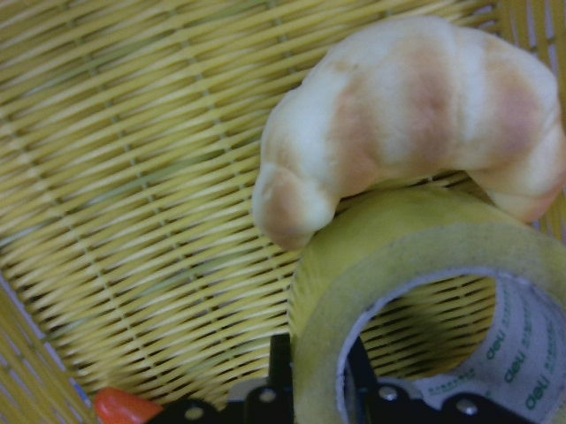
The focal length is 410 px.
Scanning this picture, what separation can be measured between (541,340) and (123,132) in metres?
0.167

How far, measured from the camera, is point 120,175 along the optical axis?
0.154m

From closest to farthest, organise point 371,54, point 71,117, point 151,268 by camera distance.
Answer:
1. point 371,54
2. point 71,117
3. point 151,268

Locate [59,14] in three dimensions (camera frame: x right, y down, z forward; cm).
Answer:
(-7.4, -6.6, 13.5)

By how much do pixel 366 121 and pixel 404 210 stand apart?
0.029 meters

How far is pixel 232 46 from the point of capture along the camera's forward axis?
0.144 m

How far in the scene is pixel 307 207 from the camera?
0.442 feet

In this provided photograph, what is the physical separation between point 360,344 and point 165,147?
10.2cm

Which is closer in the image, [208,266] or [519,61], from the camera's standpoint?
[519,61]

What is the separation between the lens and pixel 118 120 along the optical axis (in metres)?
0.147

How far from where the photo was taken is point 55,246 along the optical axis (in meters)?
0.160

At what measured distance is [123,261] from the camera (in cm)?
16.5

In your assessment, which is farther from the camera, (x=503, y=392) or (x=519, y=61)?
(x=503, y=392)

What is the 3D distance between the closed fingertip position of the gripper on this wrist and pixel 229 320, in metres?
0.042

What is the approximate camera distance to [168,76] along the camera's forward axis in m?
0.144

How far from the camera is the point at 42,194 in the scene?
0.153 meters

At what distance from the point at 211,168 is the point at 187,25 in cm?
5.1

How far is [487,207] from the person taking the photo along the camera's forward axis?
12.8 cm

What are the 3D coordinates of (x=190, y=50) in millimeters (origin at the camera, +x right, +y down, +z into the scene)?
(-32, -56, 142)

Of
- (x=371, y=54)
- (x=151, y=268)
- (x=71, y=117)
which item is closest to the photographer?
(x=371, y=54)

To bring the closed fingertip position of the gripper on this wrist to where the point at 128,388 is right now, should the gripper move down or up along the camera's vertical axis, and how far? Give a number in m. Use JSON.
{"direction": "down", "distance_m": 0.021}

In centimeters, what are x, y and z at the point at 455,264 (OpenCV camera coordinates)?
(4.8, 1.4, 11.4)

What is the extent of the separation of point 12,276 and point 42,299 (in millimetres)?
14

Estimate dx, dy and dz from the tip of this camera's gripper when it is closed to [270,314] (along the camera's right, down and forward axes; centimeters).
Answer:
(-1.8, -1.3, 2.0)

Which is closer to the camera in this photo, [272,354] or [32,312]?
[272,354]

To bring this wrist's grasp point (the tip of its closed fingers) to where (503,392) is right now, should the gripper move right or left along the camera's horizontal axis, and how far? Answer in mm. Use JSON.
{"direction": "right", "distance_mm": 70}

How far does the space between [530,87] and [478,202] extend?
37mm
